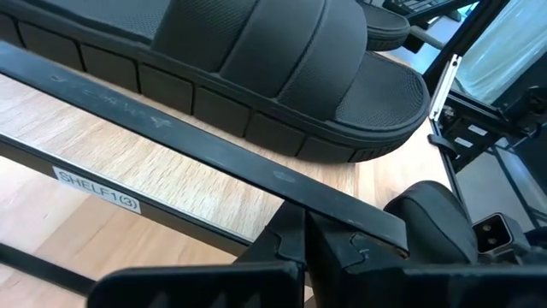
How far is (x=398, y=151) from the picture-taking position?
0.450 meters

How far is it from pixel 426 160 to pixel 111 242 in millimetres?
457

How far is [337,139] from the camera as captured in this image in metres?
0.136

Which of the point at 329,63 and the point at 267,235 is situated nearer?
the point at 267,235

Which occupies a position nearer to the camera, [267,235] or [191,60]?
[267,235]

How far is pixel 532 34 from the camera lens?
2897mm

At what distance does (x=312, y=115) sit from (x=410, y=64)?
709 mm

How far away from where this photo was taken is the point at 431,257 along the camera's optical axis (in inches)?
10.56

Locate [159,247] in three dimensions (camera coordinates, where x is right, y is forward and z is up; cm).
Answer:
(-9.8, 23.1, -7.6)

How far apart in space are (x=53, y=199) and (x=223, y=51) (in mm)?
213

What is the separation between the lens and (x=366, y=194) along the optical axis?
0.357m

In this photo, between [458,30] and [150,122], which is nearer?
[150,122]

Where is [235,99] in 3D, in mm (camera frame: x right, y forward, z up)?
(-19, 129, 27)

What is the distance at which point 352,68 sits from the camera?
12.1 cm

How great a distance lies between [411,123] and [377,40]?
0.408ft

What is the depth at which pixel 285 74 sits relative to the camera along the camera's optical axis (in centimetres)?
11.8

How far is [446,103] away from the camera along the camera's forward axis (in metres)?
0.677
